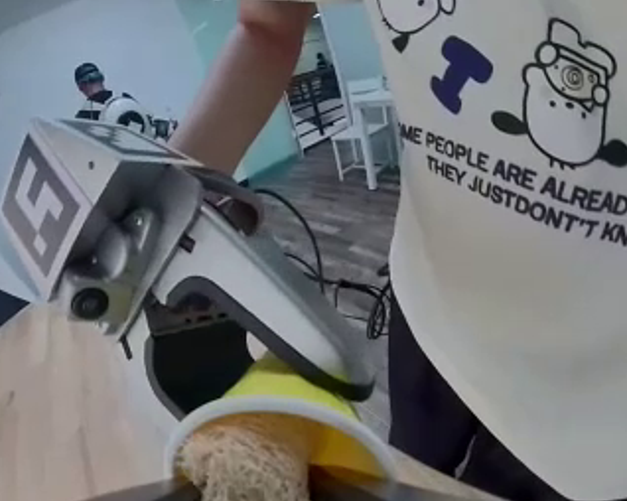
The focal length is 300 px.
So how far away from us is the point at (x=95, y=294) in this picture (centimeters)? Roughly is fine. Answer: Somewhere near 11 cm.
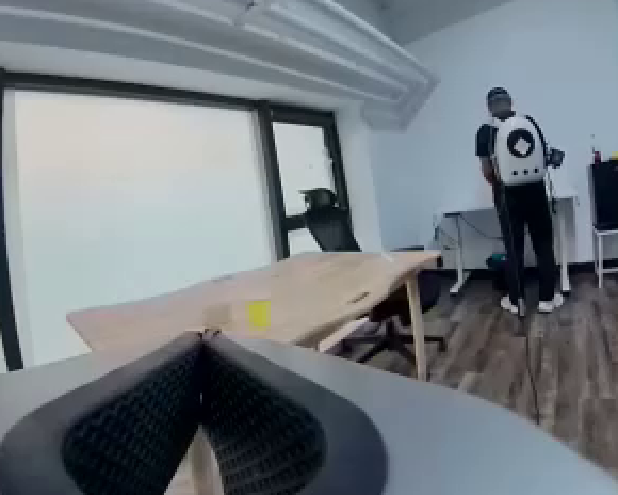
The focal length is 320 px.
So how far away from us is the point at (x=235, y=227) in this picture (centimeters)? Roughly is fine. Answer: Somewhere near 194 cm.
